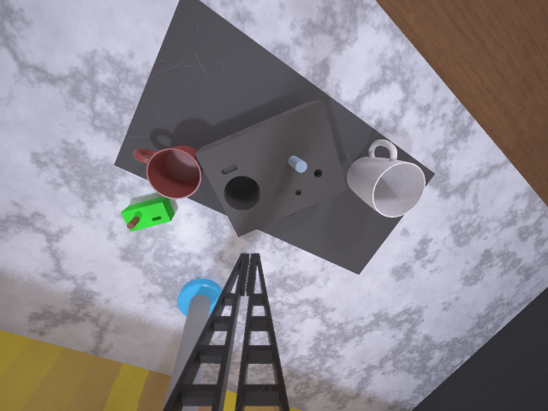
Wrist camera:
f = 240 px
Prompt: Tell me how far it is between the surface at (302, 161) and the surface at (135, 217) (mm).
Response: 280mm

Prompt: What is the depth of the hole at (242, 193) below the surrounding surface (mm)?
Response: 78mm

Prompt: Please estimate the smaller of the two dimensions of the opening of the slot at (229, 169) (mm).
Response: 9mm

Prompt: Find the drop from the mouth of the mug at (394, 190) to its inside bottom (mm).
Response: 100mm

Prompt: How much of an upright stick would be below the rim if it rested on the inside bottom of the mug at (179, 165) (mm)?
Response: 74mm

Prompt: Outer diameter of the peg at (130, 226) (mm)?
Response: 11mm

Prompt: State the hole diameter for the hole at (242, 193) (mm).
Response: 54mm

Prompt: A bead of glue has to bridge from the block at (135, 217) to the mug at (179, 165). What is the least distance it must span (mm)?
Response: 34mm

